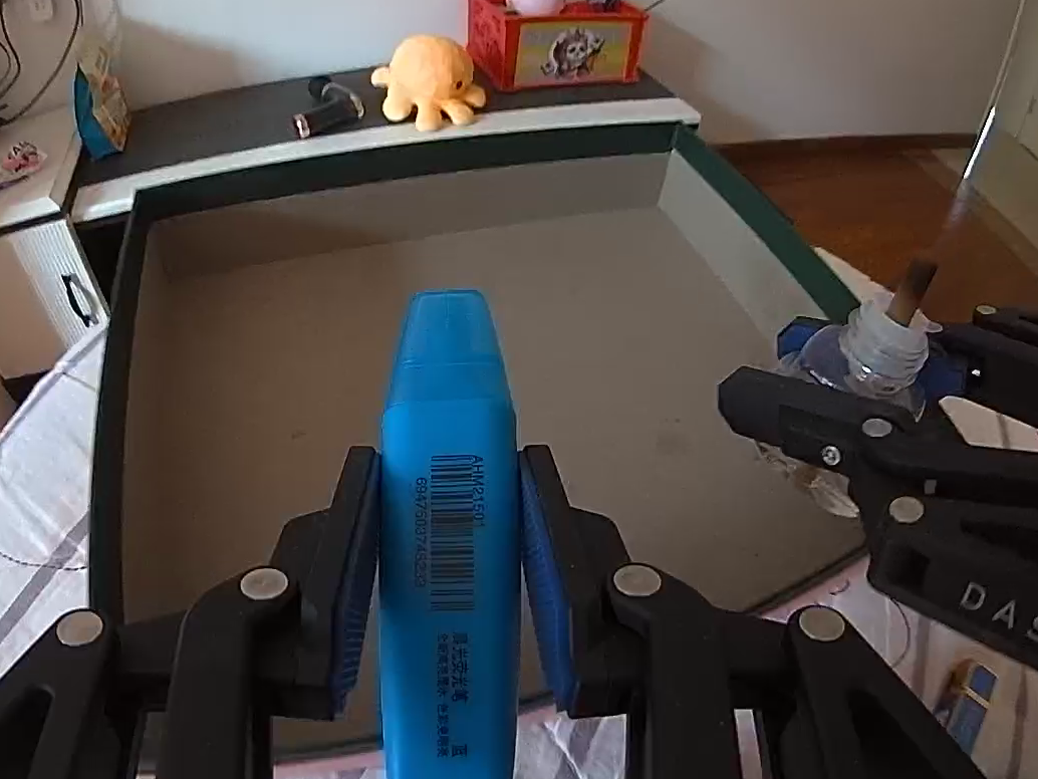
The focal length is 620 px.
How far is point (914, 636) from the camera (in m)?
0.16
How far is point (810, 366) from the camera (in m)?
0.15
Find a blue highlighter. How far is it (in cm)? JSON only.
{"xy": [448, 450], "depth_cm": 10.4}
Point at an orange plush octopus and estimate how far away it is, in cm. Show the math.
Location: (433, 83)
Opposite edges: (379, 103), (475, 66)
Apparent size = √((475 − 379)² + (103 − 66)²) = 103 px
Physical size ≈ 18.2 cm
Depth = focal length × physical size ÷ apparent size = 620 × 18.2 ÷ 103 = 109.6 cm
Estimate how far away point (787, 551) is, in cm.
19.2
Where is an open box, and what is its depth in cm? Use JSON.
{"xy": [357, 289], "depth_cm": 28.9}
